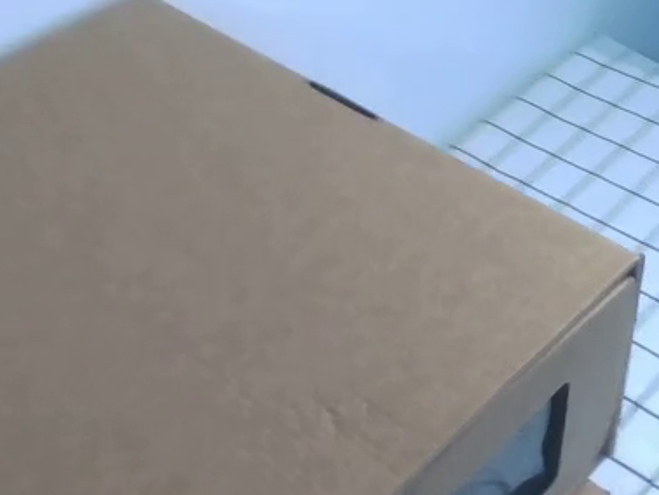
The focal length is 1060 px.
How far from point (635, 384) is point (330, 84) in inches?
11.38

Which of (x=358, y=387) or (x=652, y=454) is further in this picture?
(x=652, y=454)

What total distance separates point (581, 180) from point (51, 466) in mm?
573

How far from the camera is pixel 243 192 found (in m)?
0.450

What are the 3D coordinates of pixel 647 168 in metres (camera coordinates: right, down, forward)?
(0.257, -0.064, 0.844)

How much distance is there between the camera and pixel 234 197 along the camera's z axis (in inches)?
17.67

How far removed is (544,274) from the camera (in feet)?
1.327

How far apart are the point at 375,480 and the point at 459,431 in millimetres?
35

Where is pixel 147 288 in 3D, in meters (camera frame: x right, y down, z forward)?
(-0.071, 0.016, 0.421)

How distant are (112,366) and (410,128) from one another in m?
0.470

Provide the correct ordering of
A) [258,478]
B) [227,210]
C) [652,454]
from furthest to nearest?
[652,454] → [227,210] → [258,478]

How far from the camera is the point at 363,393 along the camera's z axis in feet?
1.233

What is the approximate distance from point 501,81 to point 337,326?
541 mm

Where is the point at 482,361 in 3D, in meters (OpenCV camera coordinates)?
(0.055, 0.041, 0.380)

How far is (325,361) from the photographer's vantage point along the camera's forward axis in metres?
0.388

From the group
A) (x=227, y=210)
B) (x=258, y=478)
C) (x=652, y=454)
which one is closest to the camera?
(x=258, y=478)

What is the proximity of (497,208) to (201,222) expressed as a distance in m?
0.122

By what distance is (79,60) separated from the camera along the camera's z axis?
53.0 cm

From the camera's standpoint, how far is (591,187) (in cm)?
83.6

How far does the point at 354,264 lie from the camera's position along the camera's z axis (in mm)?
417

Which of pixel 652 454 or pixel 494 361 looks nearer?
pixel 494 361

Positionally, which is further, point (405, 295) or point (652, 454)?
point (652, 454)

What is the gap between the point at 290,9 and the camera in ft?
2.186
